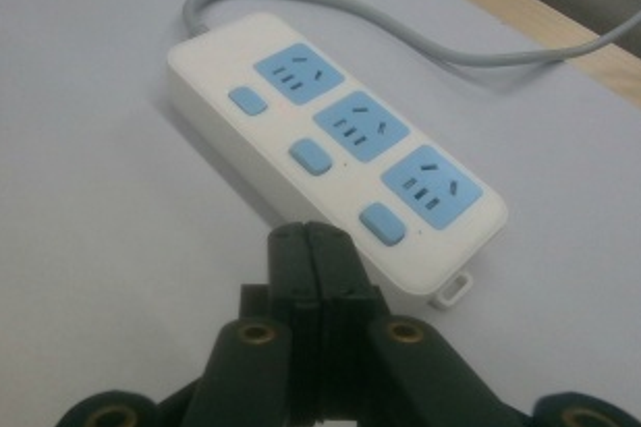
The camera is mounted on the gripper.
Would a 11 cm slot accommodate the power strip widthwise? Yes.
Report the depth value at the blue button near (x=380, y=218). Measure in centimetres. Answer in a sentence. The camera is 17.9 cm from the blue button near (x=380, y=218).
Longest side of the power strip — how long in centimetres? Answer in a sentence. It's about 16.4 cm long.
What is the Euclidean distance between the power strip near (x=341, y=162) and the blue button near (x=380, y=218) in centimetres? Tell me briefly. ~3.2 cm
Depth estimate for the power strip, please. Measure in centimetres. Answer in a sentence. It's 19.5 cm away.
